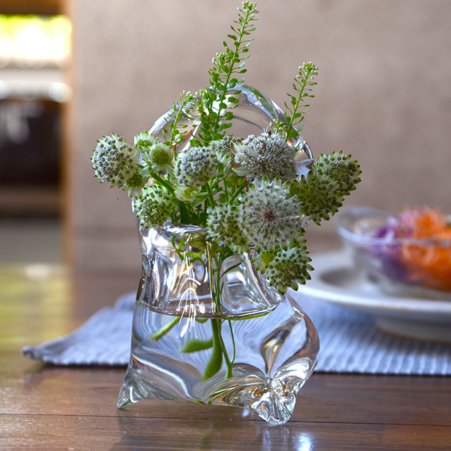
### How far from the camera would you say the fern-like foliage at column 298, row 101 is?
47 centimetres

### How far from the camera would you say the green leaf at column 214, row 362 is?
48 centimetres

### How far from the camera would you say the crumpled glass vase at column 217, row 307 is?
48 centimetres

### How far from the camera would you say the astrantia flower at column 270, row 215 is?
44 centimetres

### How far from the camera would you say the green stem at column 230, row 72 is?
47 centimetres

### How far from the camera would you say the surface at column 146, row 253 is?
49 centimetres

